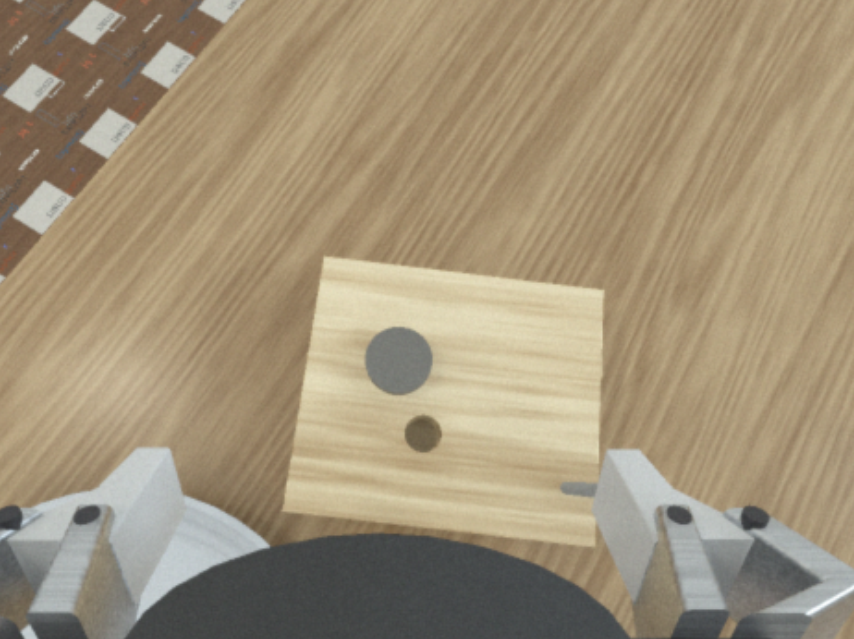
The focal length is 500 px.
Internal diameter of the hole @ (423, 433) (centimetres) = 1.4cm
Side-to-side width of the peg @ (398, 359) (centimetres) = 2.6cm
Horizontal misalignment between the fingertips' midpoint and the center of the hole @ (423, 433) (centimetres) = 2.1cm
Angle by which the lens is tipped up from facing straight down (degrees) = 18 degrees
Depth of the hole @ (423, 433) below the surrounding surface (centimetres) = 1.8cm
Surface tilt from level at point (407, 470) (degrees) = 0 degrees
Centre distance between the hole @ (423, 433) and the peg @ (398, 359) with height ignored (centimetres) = 2.9cm
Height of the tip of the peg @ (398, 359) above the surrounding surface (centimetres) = 0.7cm
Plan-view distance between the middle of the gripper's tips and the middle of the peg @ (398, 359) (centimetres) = 4.5cm
